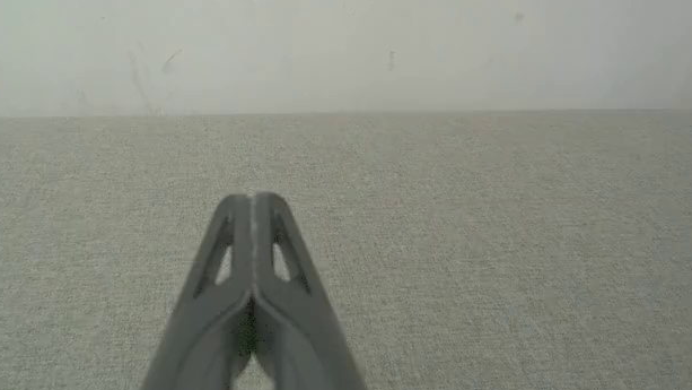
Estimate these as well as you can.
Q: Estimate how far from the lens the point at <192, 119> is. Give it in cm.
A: 42.0cm
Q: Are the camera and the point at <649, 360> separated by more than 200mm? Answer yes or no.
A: Yes
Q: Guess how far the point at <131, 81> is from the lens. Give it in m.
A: 0.540m
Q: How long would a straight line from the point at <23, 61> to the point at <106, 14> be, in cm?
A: 10.1cm
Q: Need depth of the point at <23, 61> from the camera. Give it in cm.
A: 50.5cm
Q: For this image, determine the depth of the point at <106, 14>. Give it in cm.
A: 49.3cm
